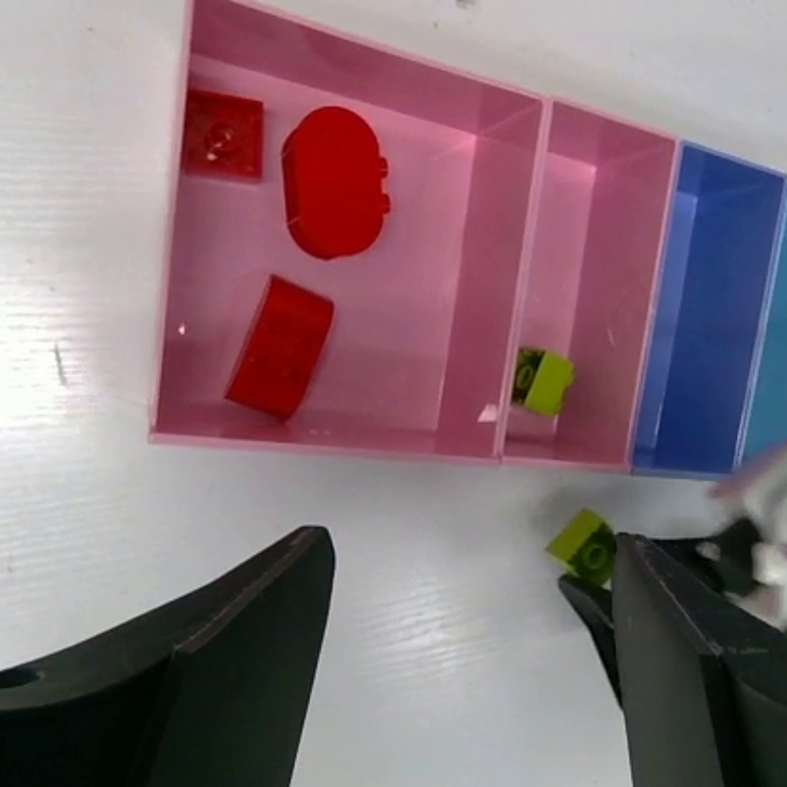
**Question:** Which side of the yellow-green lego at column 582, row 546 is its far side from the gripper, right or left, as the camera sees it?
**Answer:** right

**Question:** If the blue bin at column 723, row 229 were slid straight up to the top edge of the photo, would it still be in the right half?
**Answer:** yes

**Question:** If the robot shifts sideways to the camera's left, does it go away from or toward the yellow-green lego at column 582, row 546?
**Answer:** away from

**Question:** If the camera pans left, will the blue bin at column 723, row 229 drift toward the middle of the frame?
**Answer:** no

